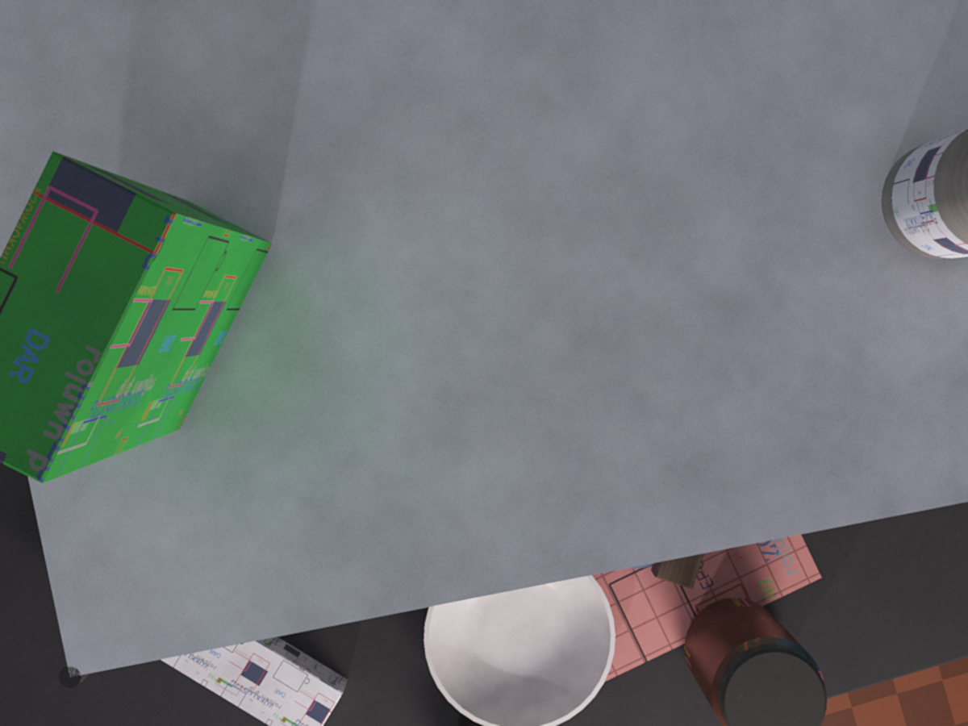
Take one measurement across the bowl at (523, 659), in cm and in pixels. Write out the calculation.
Real size ≈ 12.5 cm
Edge pixels: (433, 677), (614, 642)
Size in pixels = sqrt((614 - 433)^2 + (677 - 642)^2) = 184 px
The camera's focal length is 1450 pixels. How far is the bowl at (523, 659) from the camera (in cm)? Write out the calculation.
Depth = focal length * real size / size in pixels = 1450 * 12.5 / 184 = 98.5 cm
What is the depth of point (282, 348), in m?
0.579
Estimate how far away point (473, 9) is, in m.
0.574
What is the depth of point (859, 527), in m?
1.013
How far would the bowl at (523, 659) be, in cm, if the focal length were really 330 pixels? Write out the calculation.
Depth = focal length * real size / size in pixels = 330 * 12.5 / 184 = 22.4 cm
